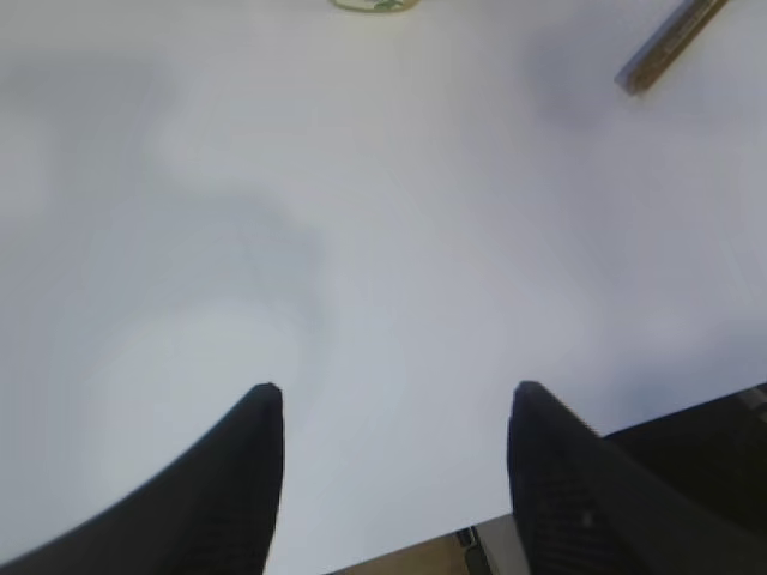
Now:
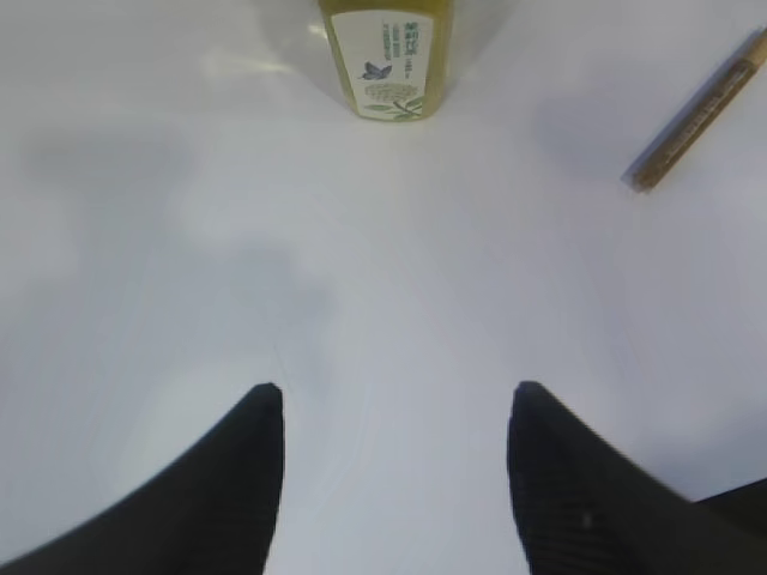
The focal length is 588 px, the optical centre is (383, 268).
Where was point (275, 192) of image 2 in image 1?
[245, 90]
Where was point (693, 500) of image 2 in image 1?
[669, 407]
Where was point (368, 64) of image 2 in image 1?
out of view
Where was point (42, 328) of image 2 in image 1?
[1, 235]
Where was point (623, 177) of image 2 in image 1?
[617, 78]
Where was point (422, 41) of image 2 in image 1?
out of view
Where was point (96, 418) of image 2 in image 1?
[64, 328]
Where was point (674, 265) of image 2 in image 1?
[665, 172]
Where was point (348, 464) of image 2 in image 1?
[326, 373]
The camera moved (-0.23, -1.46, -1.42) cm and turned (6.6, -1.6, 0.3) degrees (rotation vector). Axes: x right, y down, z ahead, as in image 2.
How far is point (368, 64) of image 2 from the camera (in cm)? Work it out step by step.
Same point in image 1: out of view, so can't triangulate
Estimated depth ≈ 28.5 cm
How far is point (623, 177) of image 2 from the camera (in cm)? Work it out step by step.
Same point in image 1: (617, 78)
Lens distortion: small
Corrected for the turn = (617, 78) rotated by (-6.6, 1.6, -0.3) degrees = (628, 148)
Parallax in y = 148 − 177 = -29 px
Pixels from centre = 148 − 268 = -120 px
Depth = (focal length × move down − pixels from centre × move ahead) ÷ parallax = (588 × (-1.46) − (-120) × (-1.42)) ÷ (-29) = (-858.48 − 170.4) ÷ (-29) = -1028.88 ÷ (-29) = 35.5 cm
